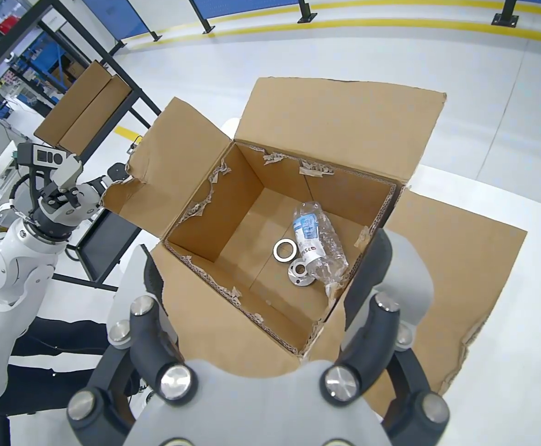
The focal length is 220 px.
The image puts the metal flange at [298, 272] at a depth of 43.4 cm.
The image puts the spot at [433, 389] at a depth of 19.0 cm.
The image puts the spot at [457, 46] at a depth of 125.4 cm.
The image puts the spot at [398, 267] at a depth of 8.0 cm.
